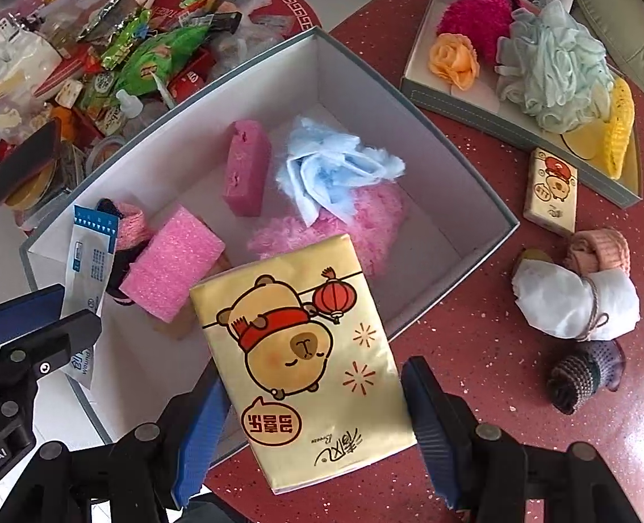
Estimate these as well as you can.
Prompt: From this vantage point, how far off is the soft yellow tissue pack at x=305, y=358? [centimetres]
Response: ~10.2 centimetres.

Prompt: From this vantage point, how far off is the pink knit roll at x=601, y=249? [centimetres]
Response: ~23.2 centimetres.

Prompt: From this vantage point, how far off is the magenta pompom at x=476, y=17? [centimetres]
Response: ~27.2 centimetres.

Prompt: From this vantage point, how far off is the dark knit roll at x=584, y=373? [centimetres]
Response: ~21.2 centimetres.

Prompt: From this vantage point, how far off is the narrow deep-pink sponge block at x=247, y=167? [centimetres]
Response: ~25.6 centimetres.

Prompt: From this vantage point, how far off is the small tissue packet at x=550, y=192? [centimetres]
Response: ~27.3 centimetres.

